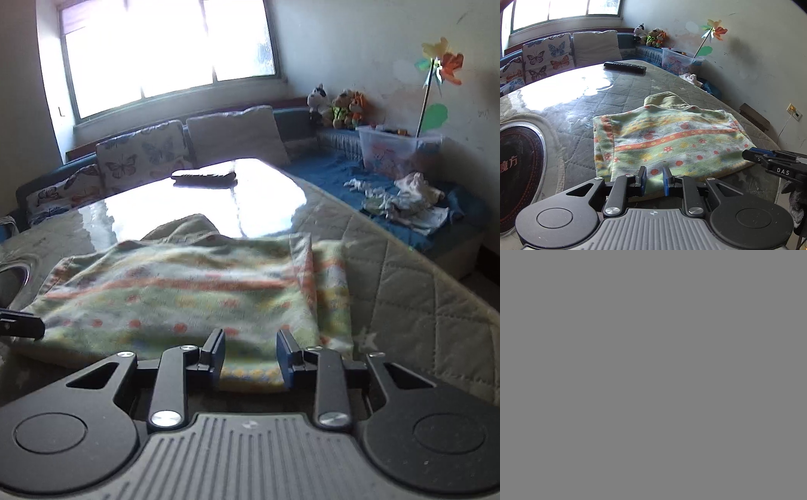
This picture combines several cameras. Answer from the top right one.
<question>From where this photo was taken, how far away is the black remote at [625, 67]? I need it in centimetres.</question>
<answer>I'd estimate 47.9 centimetres.</answer>
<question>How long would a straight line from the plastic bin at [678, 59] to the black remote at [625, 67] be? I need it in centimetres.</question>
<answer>108.2 centimetres</answer>
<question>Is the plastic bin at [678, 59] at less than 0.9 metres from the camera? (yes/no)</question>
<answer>no</answer>
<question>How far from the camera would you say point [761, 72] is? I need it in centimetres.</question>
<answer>The camera is 99.1 centimetres from point [761, 72].</answer>
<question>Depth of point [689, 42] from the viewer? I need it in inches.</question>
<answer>Approximately 56.1 inches.</answer>
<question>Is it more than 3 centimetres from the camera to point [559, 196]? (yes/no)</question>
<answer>yes</answer>
